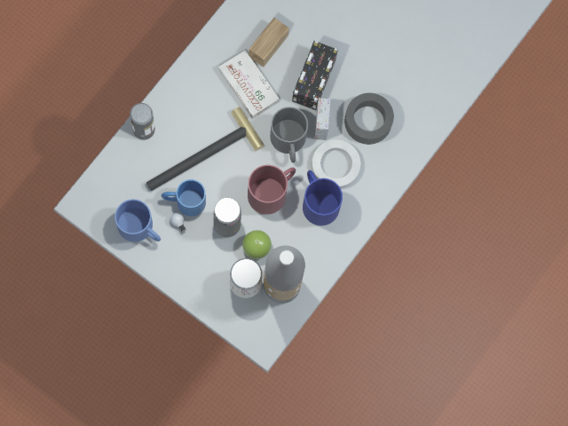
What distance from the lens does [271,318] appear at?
12.354ft

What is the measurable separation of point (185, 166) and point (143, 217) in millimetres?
157

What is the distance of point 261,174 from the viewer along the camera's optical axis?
3.798 meters

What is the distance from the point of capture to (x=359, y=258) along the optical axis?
4.586 m

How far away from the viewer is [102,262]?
4.558 meters

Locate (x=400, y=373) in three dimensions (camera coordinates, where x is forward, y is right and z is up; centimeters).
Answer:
(451.3, 32.7, -44.9)

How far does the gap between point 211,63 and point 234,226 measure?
442 millimetres

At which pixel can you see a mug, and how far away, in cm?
(135,221), 380.5 cm

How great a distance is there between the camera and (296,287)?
3.647 meters

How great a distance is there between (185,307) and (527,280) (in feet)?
4.060

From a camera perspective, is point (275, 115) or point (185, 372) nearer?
point (275, 115)

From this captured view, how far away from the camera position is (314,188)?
3807 mm

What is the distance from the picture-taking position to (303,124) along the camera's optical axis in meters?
3.848

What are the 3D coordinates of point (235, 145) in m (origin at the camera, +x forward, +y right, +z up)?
(3.861, -0.116, 0.161)

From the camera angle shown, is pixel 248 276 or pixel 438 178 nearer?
pixel 248 276

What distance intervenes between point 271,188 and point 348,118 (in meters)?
0.248

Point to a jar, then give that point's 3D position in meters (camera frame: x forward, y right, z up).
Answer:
(227, 216), at (3.670, -0.128, -0.009)

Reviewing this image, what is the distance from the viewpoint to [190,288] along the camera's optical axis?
377.5 centimetres
